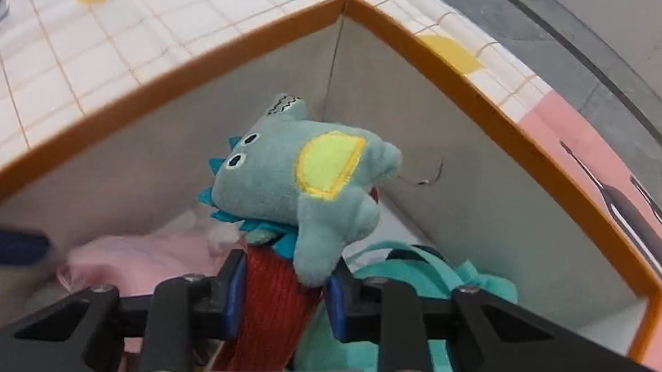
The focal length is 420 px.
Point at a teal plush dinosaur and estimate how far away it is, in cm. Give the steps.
Pixel: (297, 178)
Edge pixels: (255, 243), (345, 126)
Apparent span = sqrt((345 - 255)^2 + (243 - 126)^2) = 148 px
True span ≈ 4.6 cm
Distance = focal length * true span / apparent span = 420 * 4.6 / 148 = 13.1 cm
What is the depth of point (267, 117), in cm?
18.1
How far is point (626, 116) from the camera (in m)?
0.926
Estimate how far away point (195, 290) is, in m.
0.091
